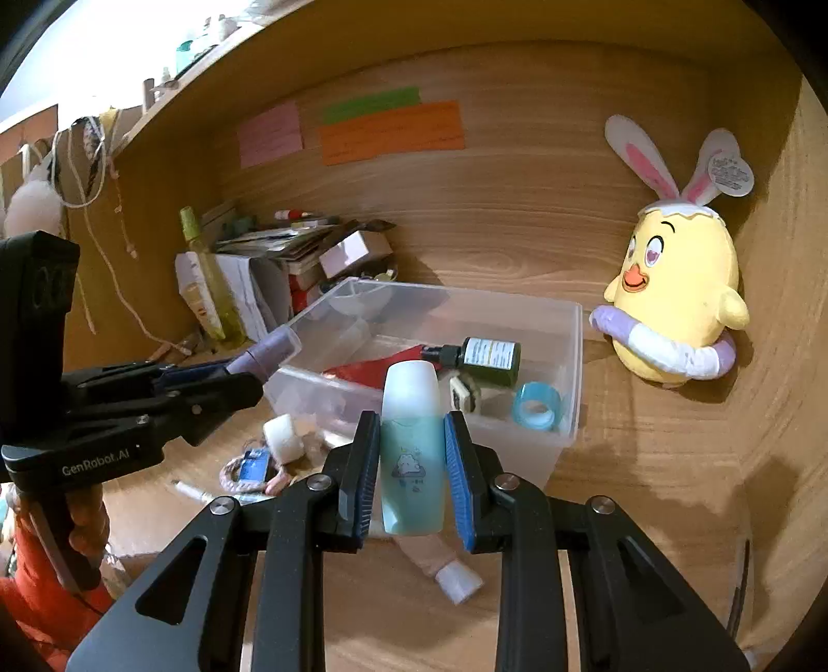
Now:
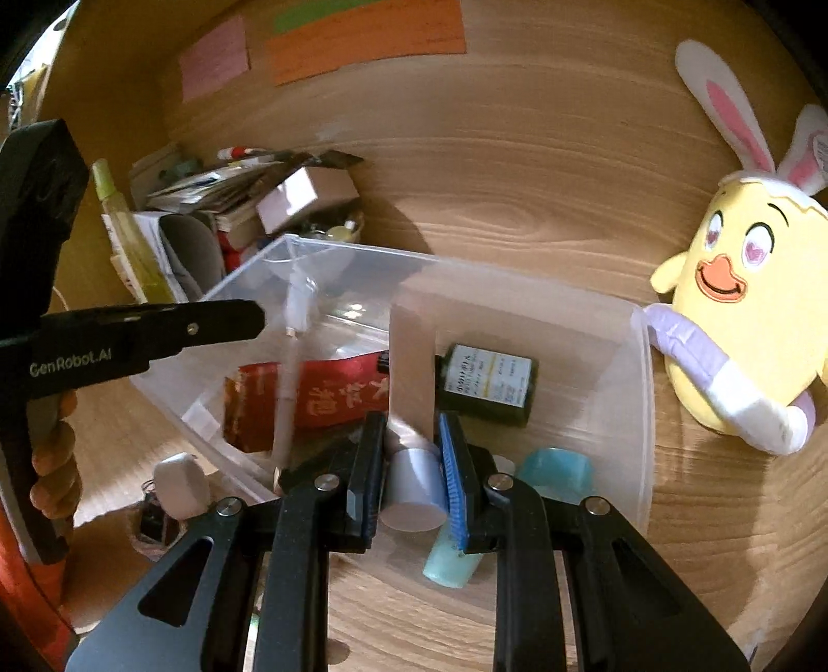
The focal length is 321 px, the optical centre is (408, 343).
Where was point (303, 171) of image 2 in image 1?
[358, 234]
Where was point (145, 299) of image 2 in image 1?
[219, 324]
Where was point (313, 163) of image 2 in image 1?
[362, 227]
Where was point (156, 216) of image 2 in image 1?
[244, 257]
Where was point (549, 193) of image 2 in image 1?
[524, 242]
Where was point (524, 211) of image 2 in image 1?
[509, 257]
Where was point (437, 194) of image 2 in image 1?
[448, 249]
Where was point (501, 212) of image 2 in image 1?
[493, 259]
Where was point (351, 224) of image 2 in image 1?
[391, 272]
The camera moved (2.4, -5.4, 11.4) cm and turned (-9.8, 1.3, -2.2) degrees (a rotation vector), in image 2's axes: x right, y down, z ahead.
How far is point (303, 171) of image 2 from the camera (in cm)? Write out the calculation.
In image 1: (358, 234)
Lens distortion: too large to triangulate
Estimated depth ~ 23.3 cm
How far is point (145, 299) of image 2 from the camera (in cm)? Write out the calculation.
In image 1: (219, 324)
Lens distortion: too large to triangulate
Estimated depth ~ 27.4 cm
